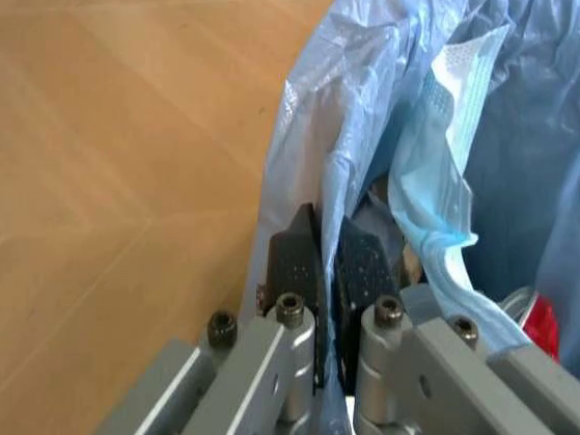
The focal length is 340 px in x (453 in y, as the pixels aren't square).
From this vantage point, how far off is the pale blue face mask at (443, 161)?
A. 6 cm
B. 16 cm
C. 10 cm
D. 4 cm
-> B
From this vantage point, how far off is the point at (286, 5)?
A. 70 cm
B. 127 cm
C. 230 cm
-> A
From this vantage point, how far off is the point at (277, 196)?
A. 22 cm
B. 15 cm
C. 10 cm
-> B
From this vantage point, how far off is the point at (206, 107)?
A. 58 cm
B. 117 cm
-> A
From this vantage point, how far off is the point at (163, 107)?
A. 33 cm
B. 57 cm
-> B
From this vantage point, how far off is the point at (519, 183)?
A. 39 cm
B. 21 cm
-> B
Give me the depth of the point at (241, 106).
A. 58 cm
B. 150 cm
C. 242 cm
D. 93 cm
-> A
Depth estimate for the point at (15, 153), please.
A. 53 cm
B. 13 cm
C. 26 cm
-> A
